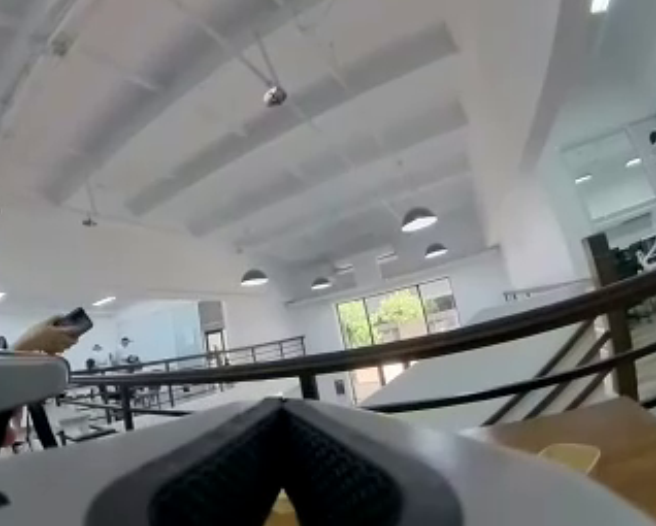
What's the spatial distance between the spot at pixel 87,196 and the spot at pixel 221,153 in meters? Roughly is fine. 2.5 m
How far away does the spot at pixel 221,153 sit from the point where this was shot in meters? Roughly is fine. 4.2 m
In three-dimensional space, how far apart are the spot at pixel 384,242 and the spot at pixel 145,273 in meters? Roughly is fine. 5.0 m
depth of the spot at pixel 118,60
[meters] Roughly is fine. 2.3 m
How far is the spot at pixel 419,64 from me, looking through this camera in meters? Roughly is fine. 3.3 m
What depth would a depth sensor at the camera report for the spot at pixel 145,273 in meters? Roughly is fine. 5.3 m
